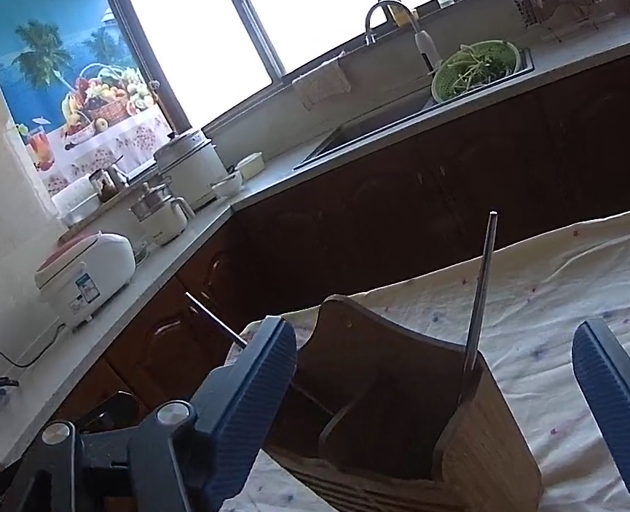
does point 278,117 sit closer to the lens than point 611,508 does No
Tell me how far into the scene point 277,89 sits, measured from the camera. 1933 millimeters
Which is nearest the camera out of point 425,132 and point 392,475? Point 392,475
What's the camera's distance to point 600,392? 89 millimeters
Distance of point 470,119 from the lens? 1084 millimeters
Can you estimate how far point 425,132 is from point 392,475? 1069 millimeters
